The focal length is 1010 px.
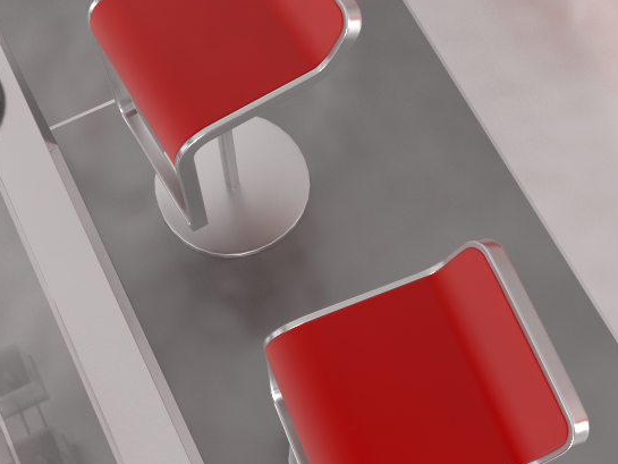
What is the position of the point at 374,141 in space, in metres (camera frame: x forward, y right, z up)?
(2.78, 0.18, 0.25)

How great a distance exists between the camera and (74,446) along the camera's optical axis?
4.83 ft

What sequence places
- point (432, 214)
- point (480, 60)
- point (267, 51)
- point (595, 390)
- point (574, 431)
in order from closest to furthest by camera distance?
point (574, 431), point (267, 51), point (595, 390), point (432, 214), point (480, 60)

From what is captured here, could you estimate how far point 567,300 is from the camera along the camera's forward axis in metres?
2.61

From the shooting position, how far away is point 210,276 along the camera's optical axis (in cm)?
263

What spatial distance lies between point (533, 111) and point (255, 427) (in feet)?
3.80

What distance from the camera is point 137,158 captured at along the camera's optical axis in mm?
2758

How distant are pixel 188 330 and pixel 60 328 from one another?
104cm

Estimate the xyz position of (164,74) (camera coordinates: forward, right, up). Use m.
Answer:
(2.01, -0.29, 0.31)

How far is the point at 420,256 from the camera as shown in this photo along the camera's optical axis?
2655mm

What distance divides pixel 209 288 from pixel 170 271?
114 millimetres

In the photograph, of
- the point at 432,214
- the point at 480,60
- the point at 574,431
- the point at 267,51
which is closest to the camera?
the point at 574,431

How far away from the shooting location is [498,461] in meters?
1.73

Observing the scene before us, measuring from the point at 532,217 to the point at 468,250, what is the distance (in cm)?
97

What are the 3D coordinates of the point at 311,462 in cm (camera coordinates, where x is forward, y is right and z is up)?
(178, 0, -41)

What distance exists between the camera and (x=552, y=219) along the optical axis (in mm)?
2697

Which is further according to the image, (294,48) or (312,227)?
(312,227)

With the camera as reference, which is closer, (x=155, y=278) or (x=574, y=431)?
(x=574, y=431)

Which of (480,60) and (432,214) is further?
(480,60)

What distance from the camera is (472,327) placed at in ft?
5.89

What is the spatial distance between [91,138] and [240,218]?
0.49m

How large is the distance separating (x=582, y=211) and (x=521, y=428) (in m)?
1.11

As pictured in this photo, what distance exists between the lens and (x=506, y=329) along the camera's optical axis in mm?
1731
